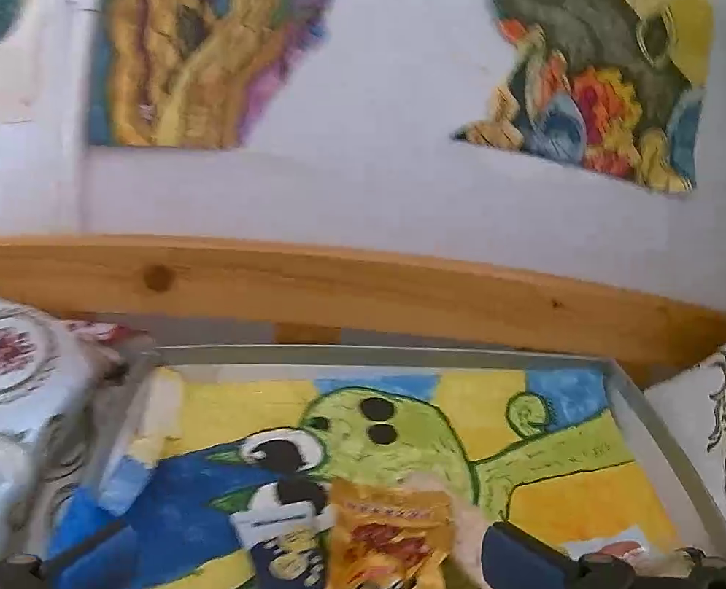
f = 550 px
### What's the z-distance of pixel column 340, row 558 from the camera?
a) 11.7 centimeters
b) 20.1 centimeters
b

### Give the depth of pixel column 699, row 194 relative to the camera.
a) 44.0 centimeters
b) 28.7 centimeters
a

### Camera-to-pixel column 664, row 424 range?
a) 31.8 centimeters
b) 65.2 centimeters
a

### Need depth of pixel column 1, row 294 from the camera.
a) 16.1 centimeters
b) 33.4 centimeters
c) 69.3 centimeters
b

### distance camera pixel column 432, row 483
a) 55.1 centimeters
b) 111.0 centimeters
c) 27.3 centimeters
c

### What is the direct line distance between pixel column 1, row 294 and pixel column 432, row 483?
a) 32.7 centimeters
b) 47.3 centimeters
a

### how far is pixel column 699, row 194 from pixel column 340, row 558 in real life
a) 46.0 centimeters
b) 24.6 centimeters
a

